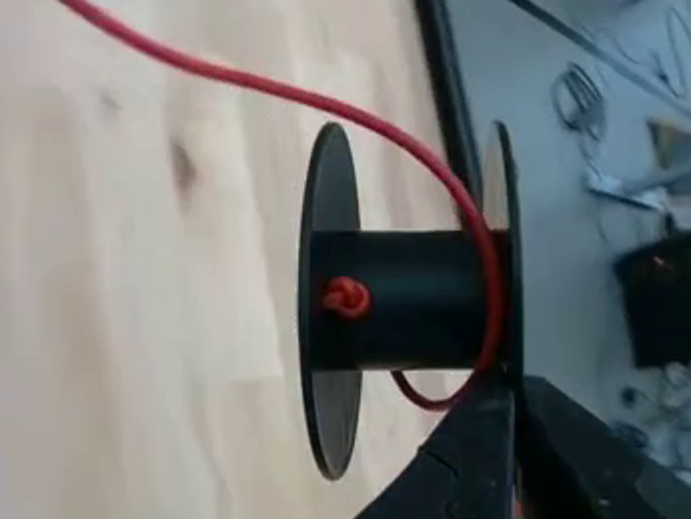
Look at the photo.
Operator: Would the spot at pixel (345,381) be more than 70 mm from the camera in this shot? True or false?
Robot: true
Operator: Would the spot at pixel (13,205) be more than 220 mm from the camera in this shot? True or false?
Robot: true
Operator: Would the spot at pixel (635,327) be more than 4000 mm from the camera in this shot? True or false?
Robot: false
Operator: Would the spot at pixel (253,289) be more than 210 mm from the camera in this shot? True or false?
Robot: true
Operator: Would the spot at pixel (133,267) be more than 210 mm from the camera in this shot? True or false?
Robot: true
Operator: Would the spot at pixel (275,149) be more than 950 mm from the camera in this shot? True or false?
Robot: false
